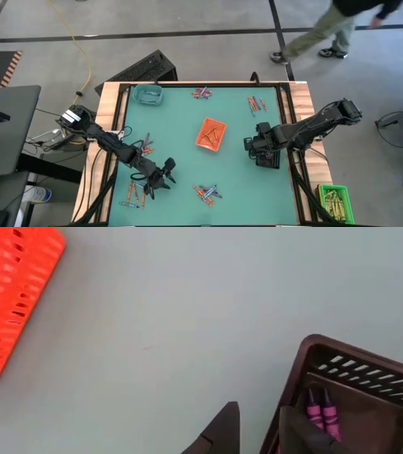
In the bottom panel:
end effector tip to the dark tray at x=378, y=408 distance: 0.11 meters.
